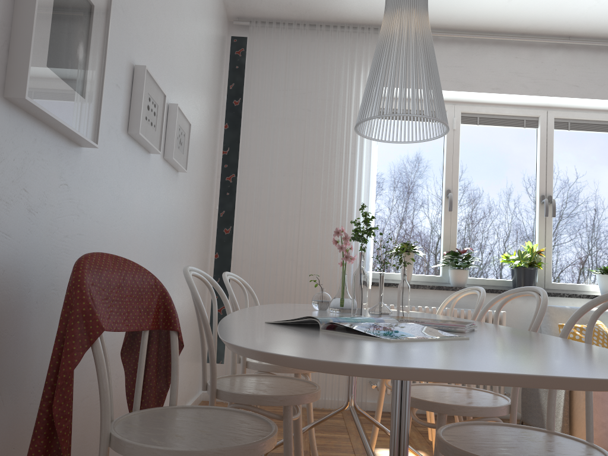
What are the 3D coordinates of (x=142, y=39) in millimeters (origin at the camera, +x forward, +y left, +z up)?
(2116, 650, 795)

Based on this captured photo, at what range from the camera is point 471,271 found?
4205 millimetres

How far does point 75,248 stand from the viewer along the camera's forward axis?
1.61 meters

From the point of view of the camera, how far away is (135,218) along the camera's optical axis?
85.0 inches

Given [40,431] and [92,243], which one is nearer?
[40,431]

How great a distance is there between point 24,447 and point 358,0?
3.43 metres

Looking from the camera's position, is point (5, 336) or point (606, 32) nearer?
point (5, 336)

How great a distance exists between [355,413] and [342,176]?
7.00 ft

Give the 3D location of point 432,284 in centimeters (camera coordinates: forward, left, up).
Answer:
(417, -102, -37)

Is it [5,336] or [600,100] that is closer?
[5,336]

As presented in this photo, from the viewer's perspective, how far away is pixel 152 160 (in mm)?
2354

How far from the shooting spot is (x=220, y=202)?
13.2 feet

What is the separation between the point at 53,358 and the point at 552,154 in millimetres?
4115

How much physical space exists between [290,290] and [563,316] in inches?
74.7

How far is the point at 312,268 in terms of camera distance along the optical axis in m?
3.87

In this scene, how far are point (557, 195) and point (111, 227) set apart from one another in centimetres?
364

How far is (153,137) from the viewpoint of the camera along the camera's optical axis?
2.20 meters

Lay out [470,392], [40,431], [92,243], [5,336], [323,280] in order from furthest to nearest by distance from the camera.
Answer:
[323,280] → [470,392] → [92,243] → [5,336] → [40,431]

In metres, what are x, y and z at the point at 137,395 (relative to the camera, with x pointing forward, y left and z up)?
(1.40, 0.44, -0.42)

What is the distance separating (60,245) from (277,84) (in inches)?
110

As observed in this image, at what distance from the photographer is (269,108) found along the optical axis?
157 inches

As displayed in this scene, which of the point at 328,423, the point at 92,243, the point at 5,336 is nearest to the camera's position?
the point at 5,336

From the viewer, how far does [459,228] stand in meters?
4.24
